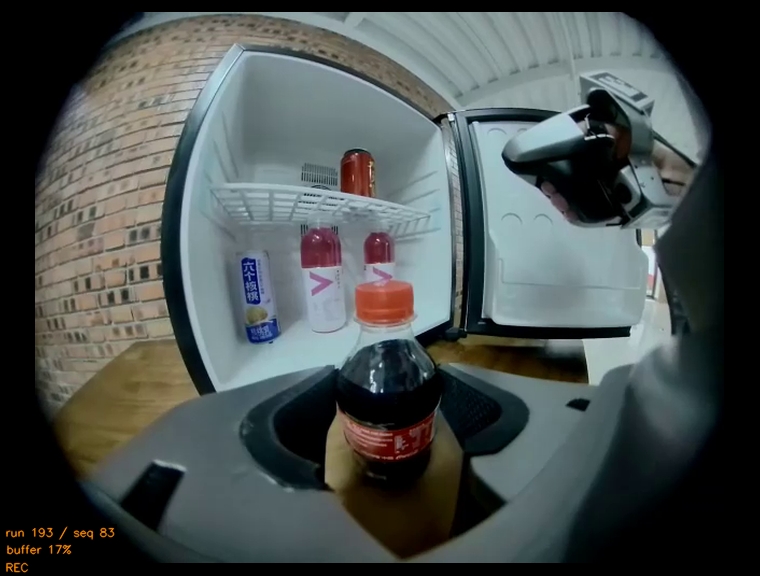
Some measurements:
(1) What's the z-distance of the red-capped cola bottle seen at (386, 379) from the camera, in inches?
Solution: 3.4 in.
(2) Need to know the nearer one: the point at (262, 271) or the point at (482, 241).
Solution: The point at (262, 271).
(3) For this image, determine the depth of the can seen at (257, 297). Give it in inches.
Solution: 7.5 in.
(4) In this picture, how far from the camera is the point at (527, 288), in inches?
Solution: 8.7 in.
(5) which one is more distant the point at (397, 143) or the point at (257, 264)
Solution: The point at (397, 143).
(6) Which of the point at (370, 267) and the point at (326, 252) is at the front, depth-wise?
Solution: The point at (326, 252).
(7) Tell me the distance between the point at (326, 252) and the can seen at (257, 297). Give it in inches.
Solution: 4.6 in.
